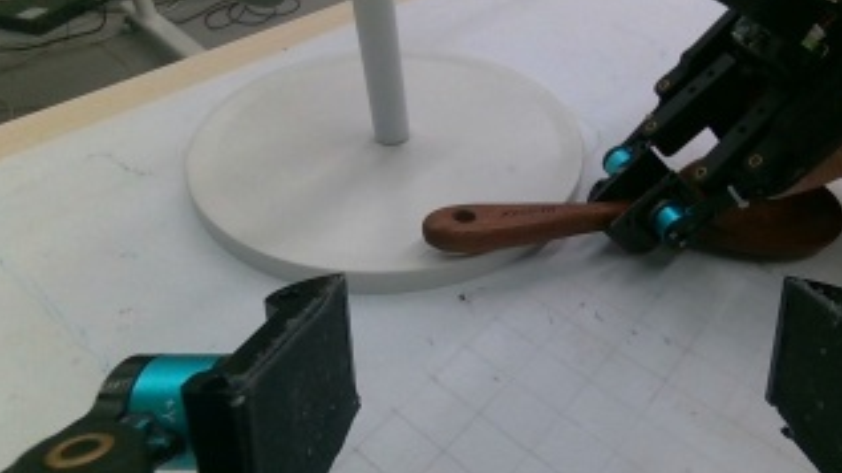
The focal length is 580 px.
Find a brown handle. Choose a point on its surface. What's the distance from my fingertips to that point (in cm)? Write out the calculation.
Where the fingertips would meet: at (554, 319), depth ~ 11.4 cm
Brown handle: at (471, 229), depth ~ 24.2 cm
Ahead = object depth - fingertip depth = 24.2 - 11.4 = 12.8 cm
Right of the fingertips ~ -2.4 cm
Down from the fingertips ~ -2.9 cm
Total distance = sqrt(ahead**2 + right**2 + down**2) = sqrt(12.8**2 + (-2.4)**2 + (-2.9)**2) = 13.3 cm
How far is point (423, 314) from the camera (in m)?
0.244
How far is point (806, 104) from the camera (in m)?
0.217
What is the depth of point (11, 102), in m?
1.439
